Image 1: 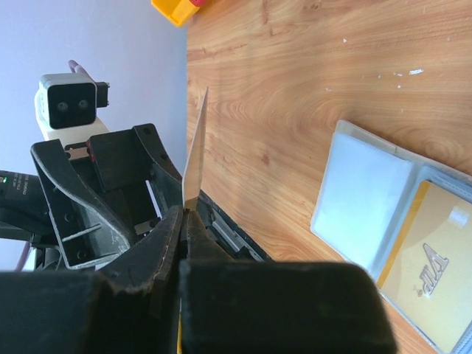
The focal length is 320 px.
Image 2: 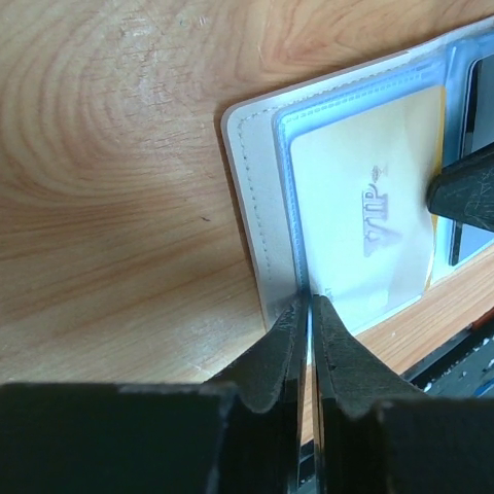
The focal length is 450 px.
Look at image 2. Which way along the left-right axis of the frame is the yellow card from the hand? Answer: right
